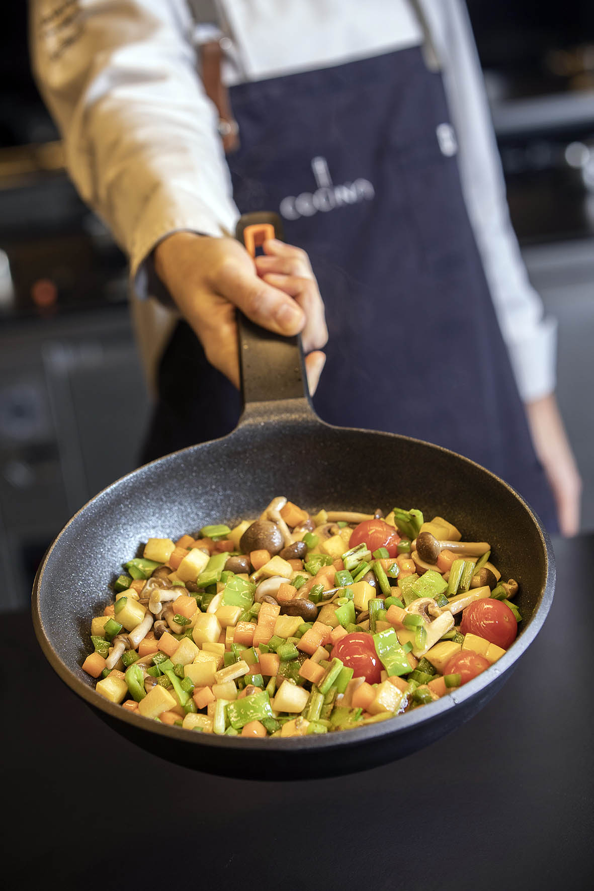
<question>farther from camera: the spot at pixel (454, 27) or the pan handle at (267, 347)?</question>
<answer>spot at pixel (454, 27)</answer>
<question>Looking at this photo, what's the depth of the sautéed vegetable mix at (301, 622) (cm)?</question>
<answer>68.3</answer>
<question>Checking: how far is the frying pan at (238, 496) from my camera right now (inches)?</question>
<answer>31.2</answer>
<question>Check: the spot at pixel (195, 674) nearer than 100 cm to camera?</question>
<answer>Yep.</answer>
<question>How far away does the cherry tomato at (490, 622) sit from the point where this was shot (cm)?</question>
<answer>65.6</answer>
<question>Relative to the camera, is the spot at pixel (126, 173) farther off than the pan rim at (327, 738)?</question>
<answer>Yep.</answer>
